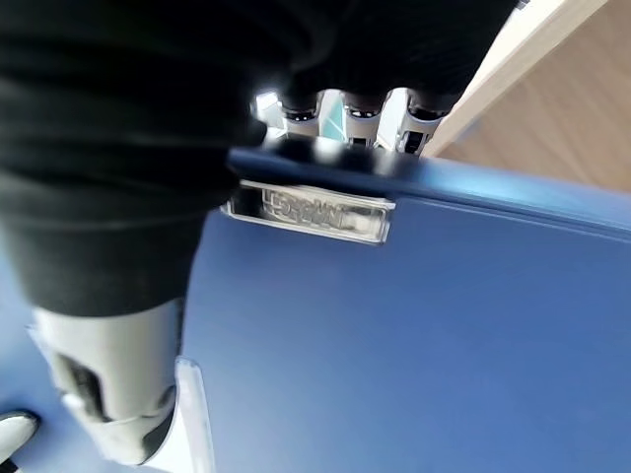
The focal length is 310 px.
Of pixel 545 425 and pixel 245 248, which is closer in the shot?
pixel 245 248

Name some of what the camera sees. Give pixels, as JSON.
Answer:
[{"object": "clear label holder", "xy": [311, 212]}]

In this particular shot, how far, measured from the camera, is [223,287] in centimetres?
13.1

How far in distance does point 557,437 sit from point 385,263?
4.86 inches

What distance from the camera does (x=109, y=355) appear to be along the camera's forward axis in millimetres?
68

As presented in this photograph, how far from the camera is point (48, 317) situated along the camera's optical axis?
0.074 metres

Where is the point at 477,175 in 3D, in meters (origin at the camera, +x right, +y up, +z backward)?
(0.051, 0.022, -0.090)

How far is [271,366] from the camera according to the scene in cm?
14.1

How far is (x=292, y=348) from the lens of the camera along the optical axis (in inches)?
5.17

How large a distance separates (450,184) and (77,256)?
9.2 cm

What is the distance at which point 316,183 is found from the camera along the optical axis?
9.6 cm

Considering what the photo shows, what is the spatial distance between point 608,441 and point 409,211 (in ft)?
0.485

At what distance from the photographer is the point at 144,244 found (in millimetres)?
68

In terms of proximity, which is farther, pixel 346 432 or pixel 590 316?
pixel 346 432

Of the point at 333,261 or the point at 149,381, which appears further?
the point at 333,261

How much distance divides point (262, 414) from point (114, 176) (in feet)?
0.481

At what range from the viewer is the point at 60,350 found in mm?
79

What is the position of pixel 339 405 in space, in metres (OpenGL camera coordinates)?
(0.019, -0.072, -0.145)
